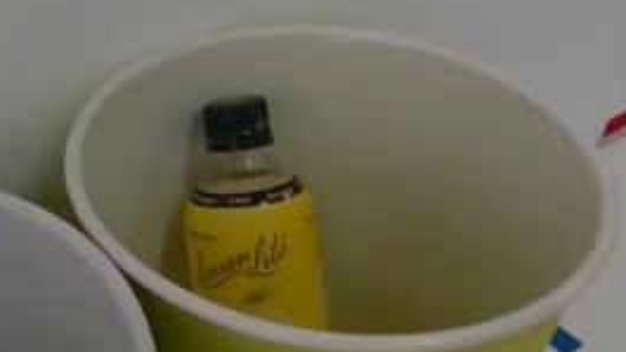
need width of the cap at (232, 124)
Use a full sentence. The breadth of the cap at (232, 124) is about 3.0 centimeters.
